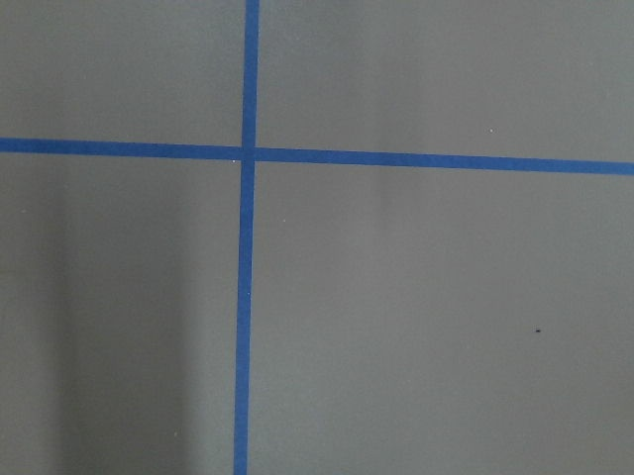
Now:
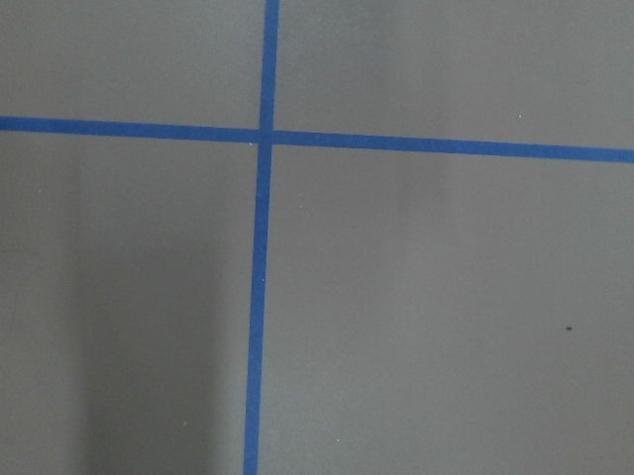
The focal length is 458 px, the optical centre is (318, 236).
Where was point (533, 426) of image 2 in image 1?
[507, 423]
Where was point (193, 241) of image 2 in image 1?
[179, 257]
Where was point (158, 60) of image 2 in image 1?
[140, 79]
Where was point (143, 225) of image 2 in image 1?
[128, 242]
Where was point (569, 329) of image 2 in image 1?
[538, 331]
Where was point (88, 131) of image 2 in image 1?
[71, 150]
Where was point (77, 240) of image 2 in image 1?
[63, 259]
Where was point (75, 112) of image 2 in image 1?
[58, 131]
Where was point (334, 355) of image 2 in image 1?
[318, 363]
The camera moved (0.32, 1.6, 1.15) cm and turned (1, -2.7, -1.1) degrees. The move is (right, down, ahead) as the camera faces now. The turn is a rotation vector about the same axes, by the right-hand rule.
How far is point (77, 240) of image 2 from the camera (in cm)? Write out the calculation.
Match in image 1: (63, 259)
Lens distortion: small
Without the rotation = (63, 259) rotated by (-1, 2.7, 1.1) degrees = (90, 262)
Shift in y = 262 - 240 = 22 px
Pixels from centre = 262 - 236 = 26 px
Depth = (focal length * move down - pixels from centre * move ahead) / shift = (458 * 1.6 - 26 * 1.15) / 22 = (732.8 - 29.9) / 22 = 702.9 / 22 = 31.9 cm
